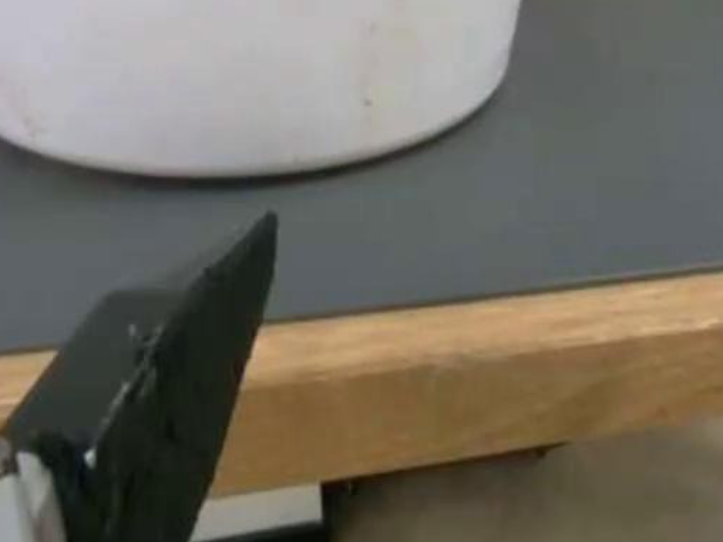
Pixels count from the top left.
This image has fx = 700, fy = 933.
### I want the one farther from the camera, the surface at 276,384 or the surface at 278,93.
The surface at 278,93.

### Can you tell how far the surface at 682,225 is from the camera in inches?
7 inches.

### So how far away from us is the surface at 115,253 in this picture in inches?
7 inches.

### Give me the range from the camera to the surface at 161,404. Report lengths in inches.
4 inches.

